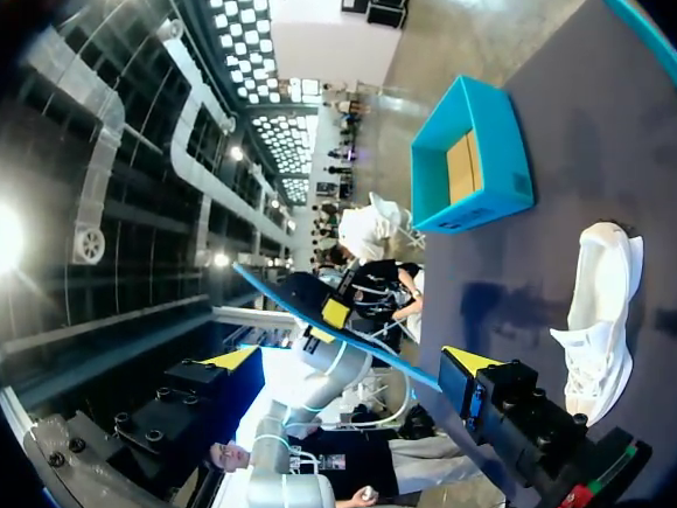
**Question:** The spot at pixel (495, 236) vs the spot at pixel (321, 98), which is nearer the lens? Reply in plain English.
**Answer:** Between the spot at pixel (495, 236) and the spot at pixel (321, 98), the one more in the foreground is the spot at pixel (495, 236).

**Question:** How far off is the spot at pixel (425, 415) from the spot at pixel (321, 98) (cm)? Reply in plain English.
**Answer:** Measured point to point, the spot at pixel (321, 98) and the spot at pixel (425, 415) are 773 centimeters apart.

**Question:** How far does the camera sit from the spot at pixel (425, 415) (cm)? Reply in plain English.
**Answer:** Looking through the camera, the spot at pixel (425, 415) is about 208 centimeters away.

**Question:** i need the depth for the spot at pixel (274, 208)
Answer in cm. Reply in plain English.
**Answer:** The spot at pixel (274, 208) is at a depth of 813 centimeters.

**Question:** Quick one: depth of the spot at pixel (500, 98) (cm)? Reply in plain English.
**Answer:** The range from the camera to the spot at pixel (500, 98) is 39 centimeters.

